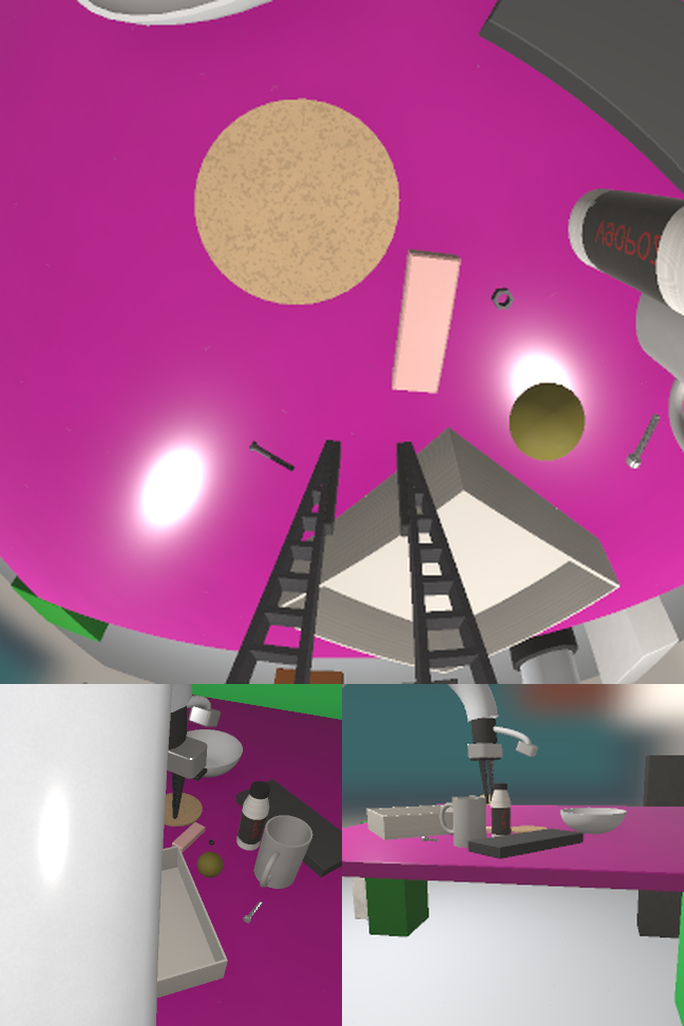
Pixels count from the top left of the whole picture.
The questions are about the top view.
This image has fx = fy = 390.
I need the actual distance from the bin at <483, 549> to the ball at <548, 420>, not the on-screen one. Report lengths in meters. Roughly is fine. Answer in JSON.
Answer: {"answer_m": 0.15}
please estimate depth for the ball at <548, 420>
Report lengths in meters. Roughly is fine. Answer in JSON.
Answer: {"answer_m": 0.17}
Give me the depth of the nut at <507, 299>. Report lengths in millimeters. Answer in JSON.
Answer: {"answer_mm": 182}
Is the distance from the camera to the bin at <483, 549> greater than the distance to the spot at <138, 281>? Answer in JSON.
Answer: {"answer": true}
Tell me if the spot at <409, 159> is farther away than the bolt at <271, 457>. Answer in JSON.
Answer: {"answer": false}
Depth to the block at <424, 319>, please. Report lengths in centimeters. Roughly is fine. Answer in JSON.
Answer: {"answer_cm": 18}
